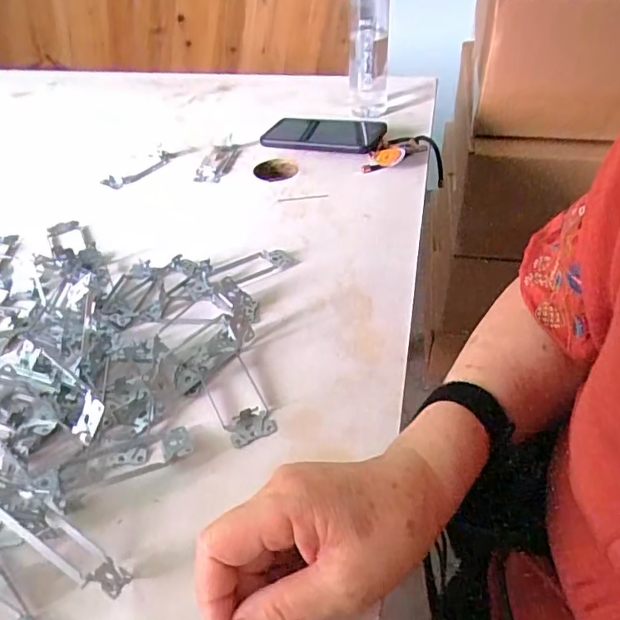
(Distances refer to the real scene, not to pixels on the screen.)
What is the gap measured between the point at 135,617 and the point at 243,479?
99 mm

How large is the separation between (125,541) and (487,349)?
0.879 ft

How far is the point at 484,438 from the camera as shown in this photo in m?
0.308

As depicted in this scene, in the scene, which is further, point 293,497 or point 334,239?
point 334,239

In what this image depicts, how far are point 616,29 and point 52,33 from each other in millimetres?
1455

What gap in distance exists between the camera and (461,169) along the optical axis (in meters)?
1.213

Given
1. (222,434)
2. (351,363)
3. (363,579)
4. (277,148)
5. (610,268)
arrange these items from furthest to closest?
(277,148), (351,363), (222,434), (610,268), (363,579)

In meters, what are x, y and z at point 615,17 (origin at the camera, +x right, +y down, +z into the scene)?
(0.492, -0.472, 0.842)

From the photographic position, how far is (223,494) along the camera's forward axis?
350mm

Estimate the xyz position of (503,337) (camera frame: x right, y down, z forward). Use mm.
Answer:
(133, 19, 359)

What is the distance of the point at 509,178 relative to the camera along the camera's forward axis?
0.843 meters

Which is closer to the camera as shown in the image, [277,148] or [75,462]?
[75,462]

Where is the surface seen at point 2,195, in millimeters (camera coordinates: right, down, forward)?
(-553, -206, 940)

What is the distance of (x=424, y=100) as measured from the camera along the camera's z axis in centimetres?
78.5

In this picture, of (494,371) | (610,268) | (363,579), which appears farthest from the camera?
(494,371)

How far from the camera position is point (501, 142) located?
32.58 inches

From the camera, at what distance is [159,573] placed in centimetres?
31.8

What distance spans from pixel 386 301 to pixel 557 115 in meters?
0.648

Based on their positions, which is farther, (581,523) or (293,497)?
(581,523)

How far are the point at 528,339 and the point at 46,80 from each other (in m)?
0.943

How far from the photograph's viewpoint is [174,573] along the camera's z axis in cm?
31.7

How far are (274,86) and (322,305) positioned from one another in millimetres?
511

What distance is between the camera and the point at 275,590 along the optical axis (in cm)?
25.8
